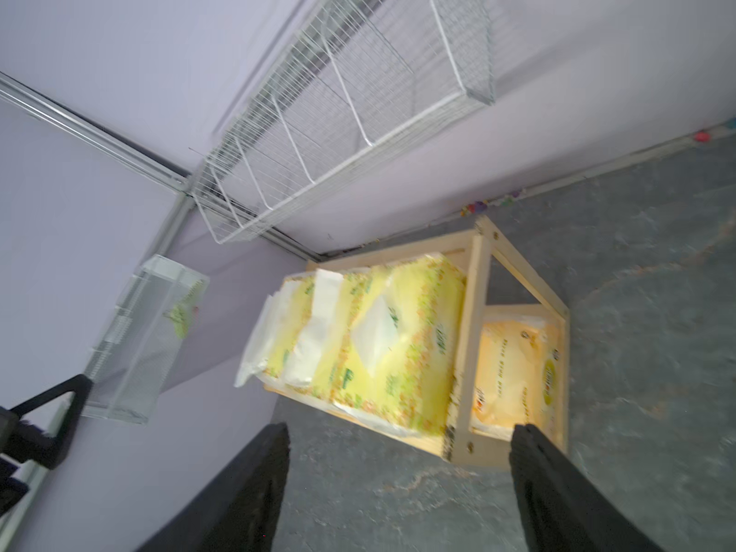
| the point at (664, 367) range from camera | 29.9 centimetres |
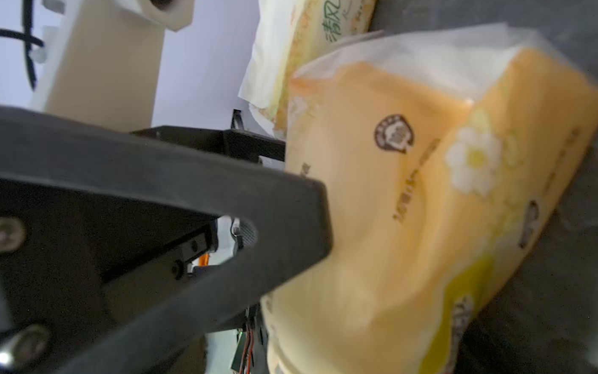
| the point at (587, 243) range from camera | 6.1 centimetres |
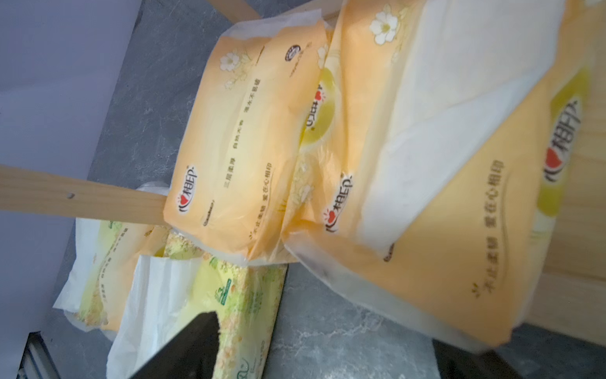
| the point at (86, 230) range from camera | 33.7 centimetres |
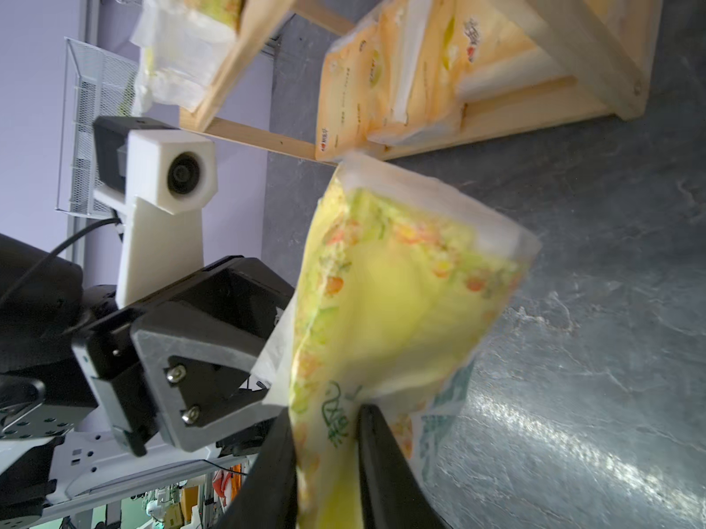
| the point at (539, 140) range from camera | 22.9 centimetres |
